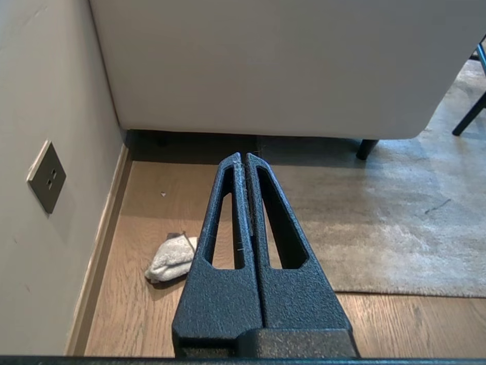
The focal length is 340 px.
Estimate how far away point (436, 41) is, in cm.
72.5
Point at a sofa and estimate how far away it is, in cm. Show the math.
Pixel: (271, 59)
Edge pixels: (105, 66), (462, 66)
Apparent size = 462 - 105 = 357 px
Actual size ~ 82.6 cm
Distance from the camera = focal length * actual size / apparent size = 340 * 82.6 / 357 = 78.7 cm
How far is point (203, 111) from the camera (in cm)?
88.0
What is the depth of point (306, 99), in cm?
84.8
